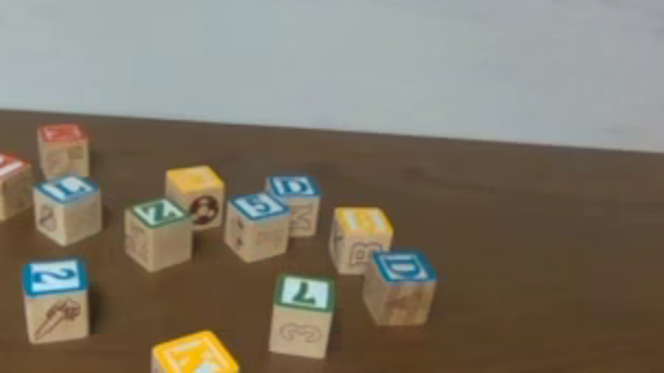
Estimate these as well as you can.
Prompt: In the picture, would the block located at <193, 365> be moved right or left to get to the blue-lettered cube located at <66, 195>?
Response: Left.

Prompt: Is the blue-lettered cube located at <66, 195> thinner than 2 centimetres in width? True or false?
Response: False.

Prompt: Which way in the image, up or down, should the robot move the block located at <193, 365> to put it at the blue-lettered cube located at <66, 195>?
Response: Up.

